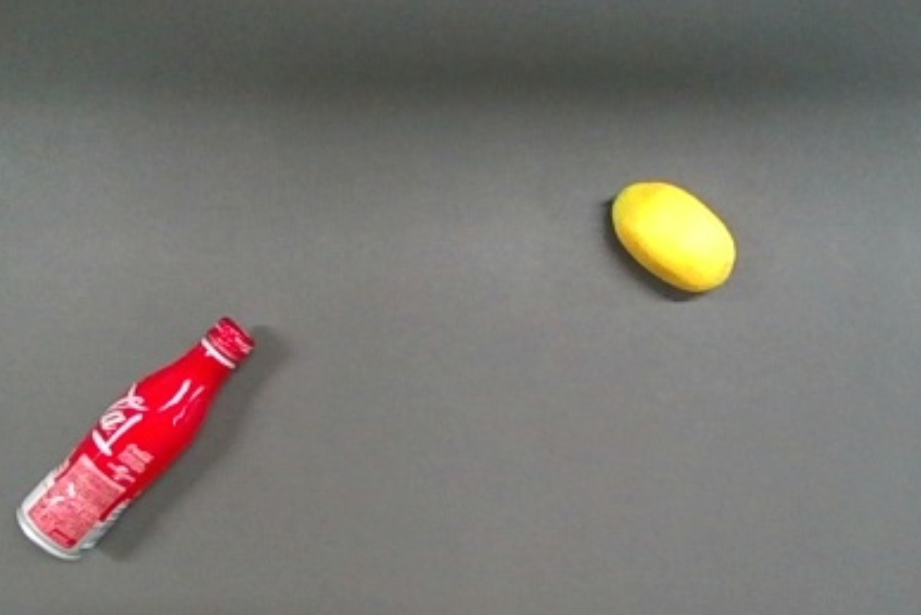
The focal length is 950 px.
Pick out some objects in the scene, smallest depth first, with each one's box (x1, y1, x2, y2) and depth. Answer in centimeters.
1. yellow lemon: [610, 180, 736, 292], 53.8 cm
2. red soda bottle: [17, 318, 254, 560], 54.4 cm

